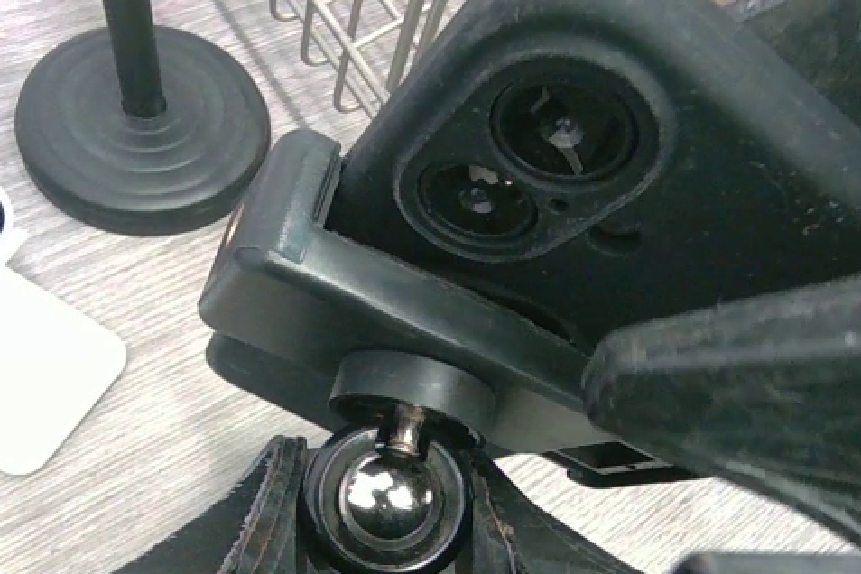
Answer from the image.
How far does the phone stand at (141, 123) lie from the point of view of this shot? (in metres) Answer in a sentence. The depth is 0.310 m.
Is the phone stand located at the right of the gripper, in this picture? Reply YES or NO. NO
